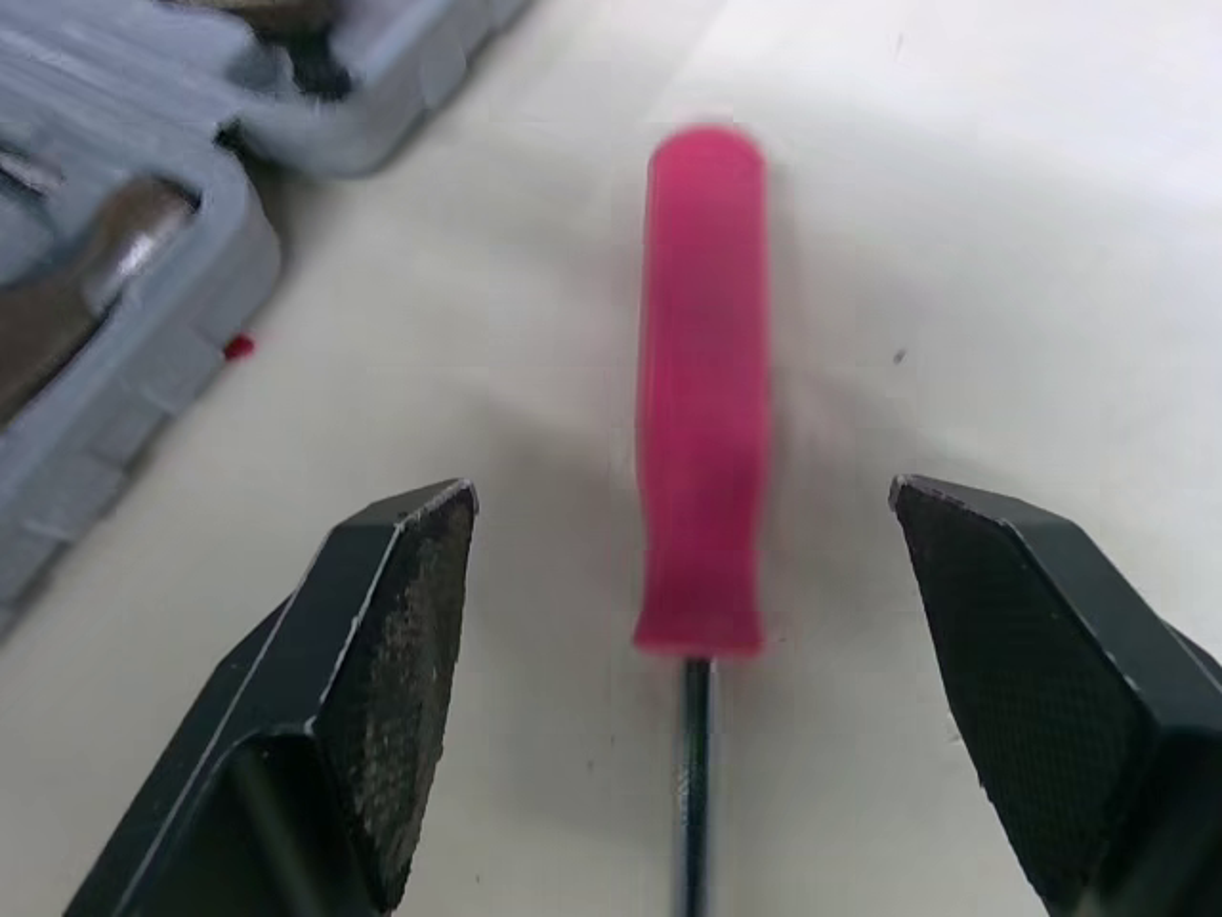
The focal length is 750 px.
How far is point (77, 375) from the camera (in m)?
0.112
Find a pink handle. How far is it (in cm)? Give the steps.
Pixel: (703, 381)
Endpoints: (639, 388), (771, 392)
Size in the image = √((771 - 639)² + (392 - 388)²) = 132 px
True size ≈ 1.9 cm
Distance from the camera = focal length · true size / size in the image = 750 · 1.9 / 132 = 10.8 cm
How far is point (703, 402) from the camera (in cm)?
10.4
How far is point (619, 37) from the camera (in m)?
0.152
